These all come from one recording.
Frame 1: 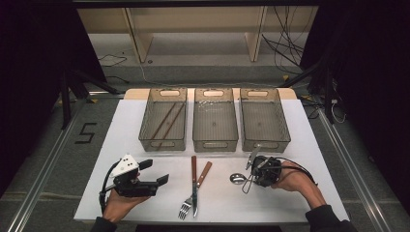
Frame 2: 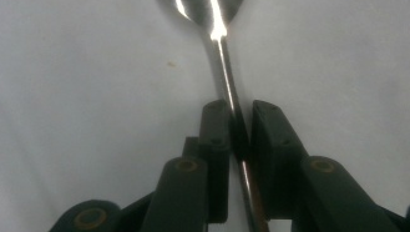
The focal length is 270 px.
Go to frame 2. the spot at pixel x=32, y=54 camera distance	11 cm.
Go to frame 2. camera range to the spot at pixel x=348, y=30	11 cm.
